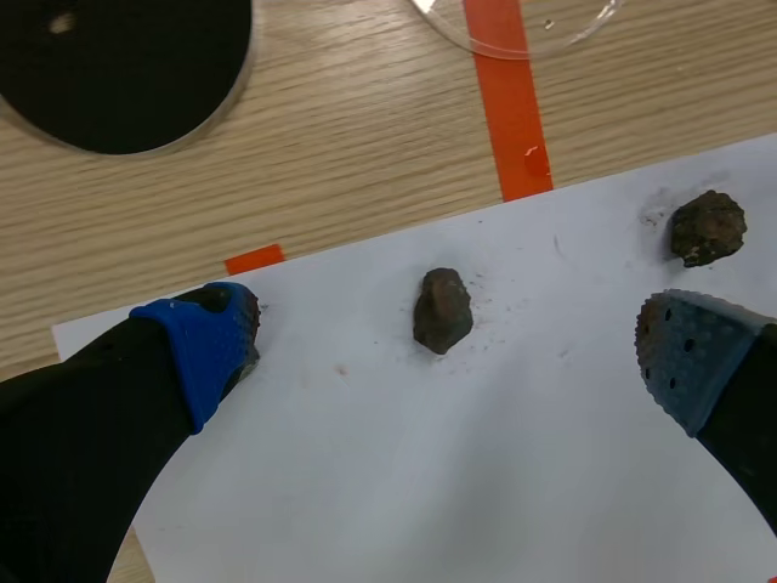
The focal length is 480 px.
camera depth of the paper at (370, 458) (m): 0.186
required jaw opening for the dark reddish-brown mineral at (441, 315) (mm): 20
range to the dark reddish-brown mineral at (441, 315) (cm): 16.1
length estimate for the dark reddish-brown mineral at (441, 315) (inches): 1.2
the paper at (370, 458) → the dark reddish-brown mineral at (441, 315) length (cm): 6.7
